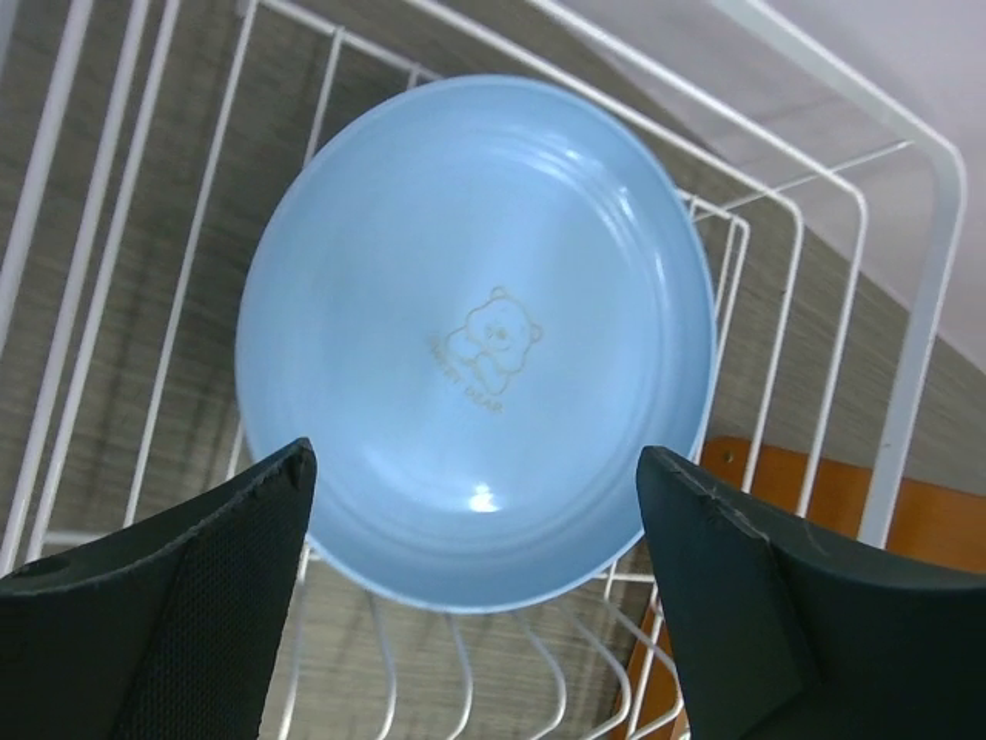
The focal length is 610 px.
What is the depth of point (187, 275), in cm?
21.8
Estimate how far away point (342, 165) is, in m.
0.199
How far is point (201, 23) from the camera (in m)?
0.212
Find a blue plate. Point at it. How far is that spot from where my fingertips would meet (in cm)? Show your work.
Where the fingertips would meet: pixel (480, 447), depth ≈ 14.9 cm
Blue plate: pixel (479, 338), depth ≈ 24.7 cm
Ahead = object depth - fingertip depth = 24.7 - 14.9 = 9.8 cm
Right of the fingertips ≈ -0.3 cm
Down from the fingertips ≈ -3.2 cm
Total distance = √(ahead² + right² + down²) = √(9.8² + (-0.3)² + (-3.2)²) = 10.3 cm
